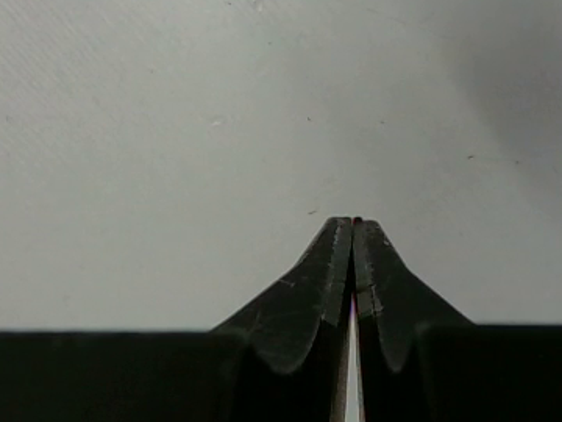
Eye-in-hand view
does point (97,214) sit closer to the lens than point (248,307) does
(A) No
(B) Yes

(A) No

Range to point (497,253)?
(A) 0.354 metres
(B) 0.250 metres

(B) 0.250 metres

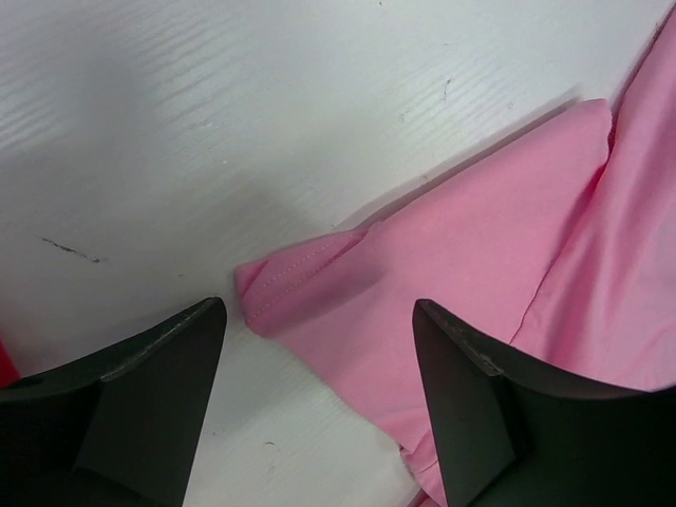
does point (447,461) sit closer to the lens than point (101,459) does
(A) Yes
(B) No

(B) No

Range to point (488,433)?
(A) 0.047 metres
(B) 0.082 metres

(B) 0.082 metres

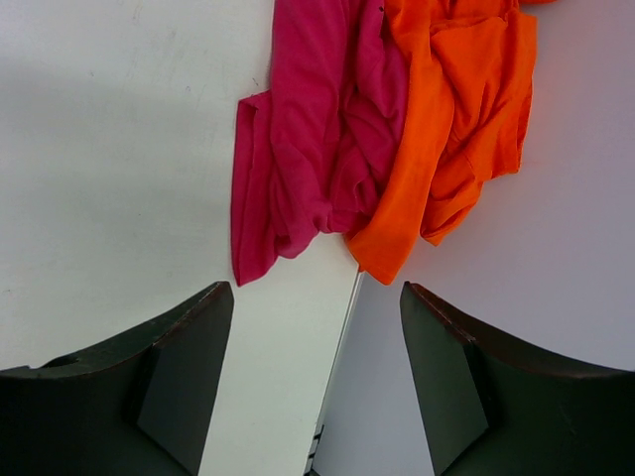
does point (418,311) sit closer to the lens than point (503,182) does
(A) Yes
(B) No

(A) Yes

Range to point (480,178)?
(A) 0.227 metres
(B) 0.579 metres
(C) 0.362 metres
(D) 0.142 metres

(C) 0.362 metres

